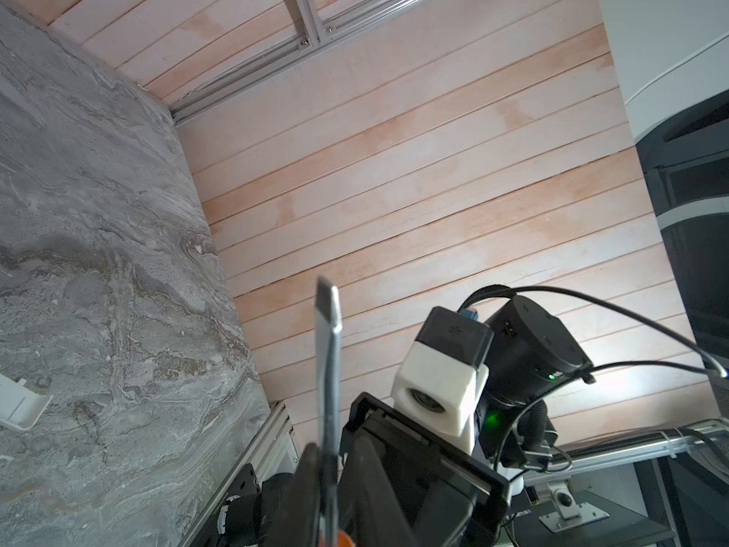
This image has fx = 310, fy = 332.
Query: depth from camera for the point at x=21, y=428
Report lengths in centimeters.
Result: 25.4 cm
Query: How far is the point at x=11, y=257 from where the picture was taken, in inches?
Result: 11.4 in
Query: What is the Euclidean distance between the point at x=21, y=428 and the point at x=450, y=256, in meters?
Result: 0.732 m
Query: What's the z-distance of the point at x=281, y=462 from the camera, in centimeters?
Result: 67.4 cm
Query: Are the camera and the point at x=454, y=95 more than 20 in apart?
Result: Yes
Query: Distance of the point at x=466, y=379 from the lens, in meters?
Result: 0.135 m
